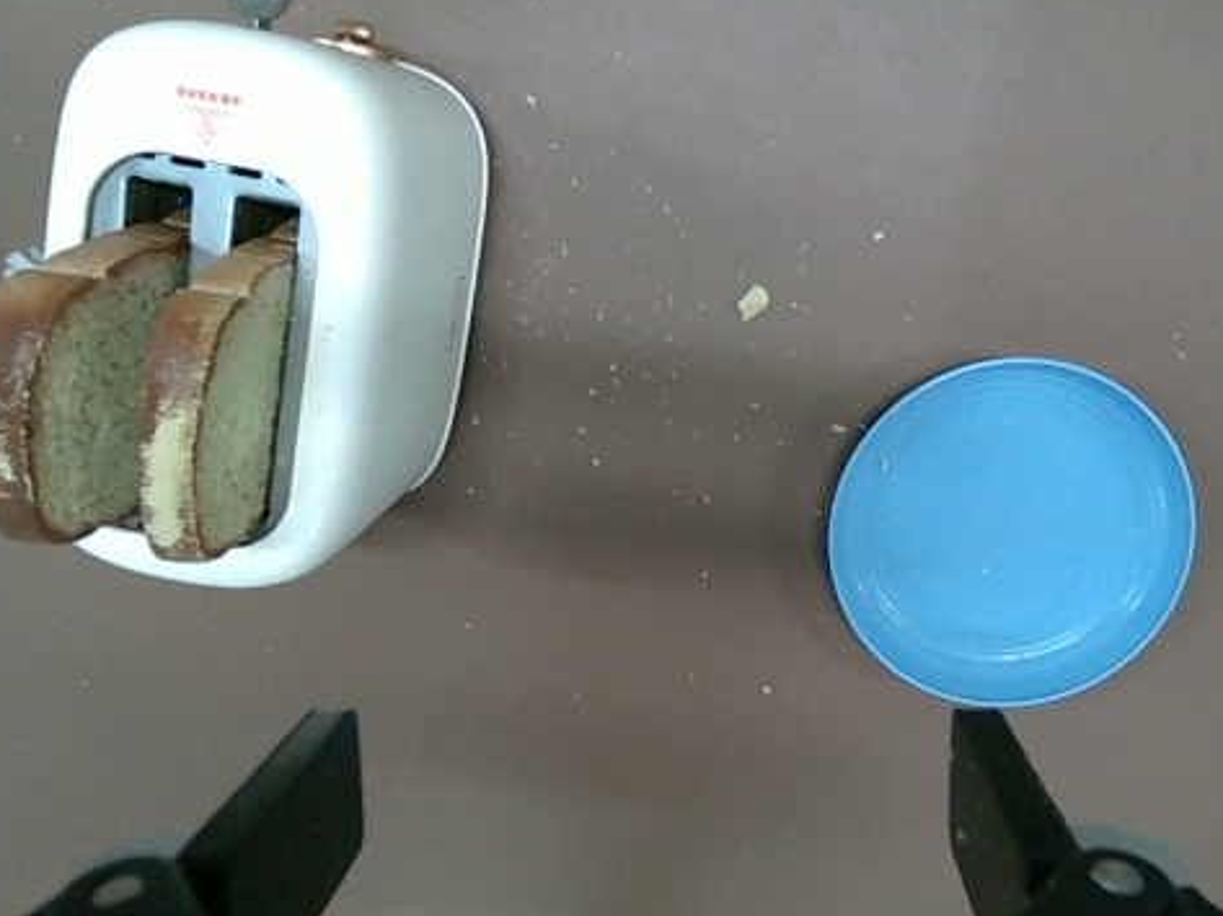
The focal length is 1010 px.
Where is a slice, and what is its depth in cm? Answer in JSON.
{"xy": [55, 399], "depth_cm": 32.5}
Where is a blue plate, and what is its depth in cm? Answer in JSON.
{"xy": [1014, 508], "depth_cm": 55.2}
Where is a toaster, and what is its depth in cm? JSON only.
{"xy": [257, 128], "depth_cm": 36.6}
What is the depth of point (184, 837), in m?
0.596
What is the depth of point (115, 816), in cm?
59.4
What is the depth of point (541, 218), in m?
0.530
